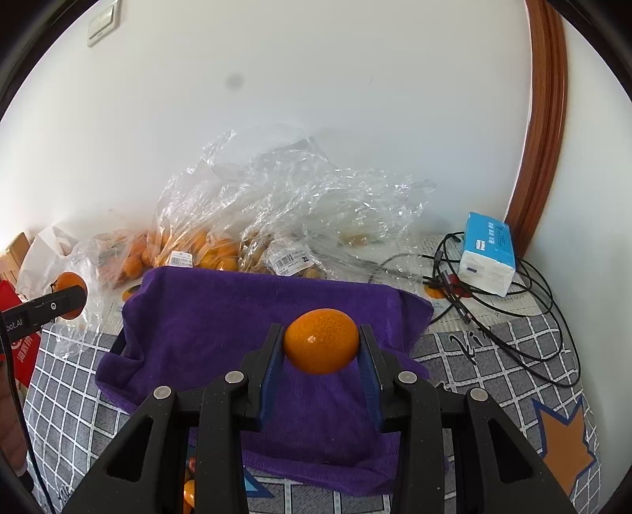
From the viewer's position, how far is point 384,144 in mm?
336

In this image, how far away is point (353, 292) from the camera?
0.28m

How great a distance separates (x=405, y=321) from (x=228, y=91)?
1.306 ft

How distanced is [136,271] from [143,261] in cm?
2.4

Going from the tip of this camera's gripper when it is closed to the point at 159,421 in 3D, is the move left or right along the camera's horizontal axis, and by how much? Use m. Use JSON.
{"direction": "left", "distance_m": 0.048}

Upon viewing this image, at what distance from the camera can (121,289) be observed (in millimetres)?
330

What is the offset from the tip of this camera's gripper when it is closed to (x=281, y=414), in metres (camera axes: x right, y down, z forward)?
(-0.038, 0.101, 0.071)

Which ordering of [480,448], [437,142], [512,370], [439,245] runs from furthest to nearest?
[439,245] > [437,142] > [512,370] > [480,448]

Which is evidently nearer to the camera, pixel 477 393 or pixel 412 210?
pixel 477 393

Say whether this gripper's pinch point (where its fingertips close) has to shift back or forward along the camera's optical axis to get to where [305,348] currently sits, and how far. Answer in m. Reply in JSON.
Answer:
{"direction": "back", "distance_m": 0.028}

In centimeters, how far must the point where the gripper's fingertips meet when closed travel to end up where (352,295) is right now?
15.4

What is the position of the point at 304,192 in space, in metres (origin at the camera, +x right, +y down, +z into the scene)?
(-0.022, -0.107, 0.329)

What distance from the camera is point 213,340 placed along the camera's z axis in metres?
0.26

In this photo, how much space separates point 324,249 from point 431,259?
0.583 feet

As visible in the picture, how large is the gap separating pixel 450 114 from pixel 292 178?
28.0 centimetres

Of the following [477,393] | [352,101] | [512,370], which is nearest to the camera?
[477,393]

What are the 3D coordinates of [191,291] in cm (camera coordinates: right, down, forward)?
(-17.8, 3.1, 30.4)

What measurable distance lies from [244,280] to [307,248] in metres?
0.09

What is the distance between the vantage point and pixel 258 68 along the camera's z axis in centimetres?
25.3

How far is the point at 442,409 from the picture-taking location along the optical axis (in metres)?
0.06

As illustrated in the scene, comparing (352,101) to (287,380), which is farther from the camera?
(352,101)

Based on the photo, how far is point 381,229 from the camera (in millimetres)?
344

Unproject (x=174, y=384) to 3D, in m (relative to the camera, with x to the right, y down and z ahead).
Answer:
(-0.163, 0.129, 0.215)

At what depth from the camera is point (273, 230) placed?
34.1 centimetres

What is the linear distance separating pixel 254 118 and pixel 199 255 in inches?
8.76

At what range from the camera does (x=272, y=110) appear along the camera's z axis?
29.9 centimetres

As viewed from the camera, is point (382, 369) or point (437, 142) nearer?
point (382, 369)
